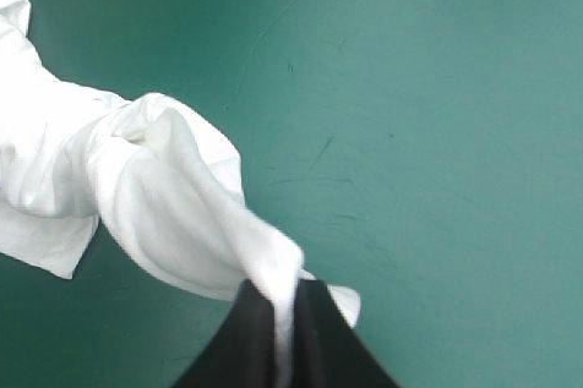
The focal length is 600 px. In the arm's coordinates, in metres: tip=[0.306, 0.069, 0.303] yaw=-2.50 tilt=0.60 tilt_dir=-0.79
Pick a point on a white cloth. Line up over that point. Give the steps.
White cloth: at (12, 154)
Going straight down, the gripper lands at: (314, 314)
Offset right in the image ≈ -0.138 m
Offset up in the image ≈ 0.072 m
Image right, in the arm's axes = (cos(yaw), sin(yaw)) = (cos(-2.50), sin(-2.50)) = (-0.801, -0.598)
Image up, in the arm's axes = (-sin(yaw), cos(yaw)) = (0.598, -0.801)
Move = offset right × image right + offset up × image up = -0.138 × (-0.801, -0.598) + 0.072 × (0.598, -0.801) = (0.154, 0.025) m
New position = tip + move = (0.306, 0.069) + (0.154, 0.025) = (0.460, 0.094) m
Length of the move = √(0.154² + 0.025²) = 0.156 m
Lined up before moving (within 0.02 m)? 0.156 ≥ 0.02, so no
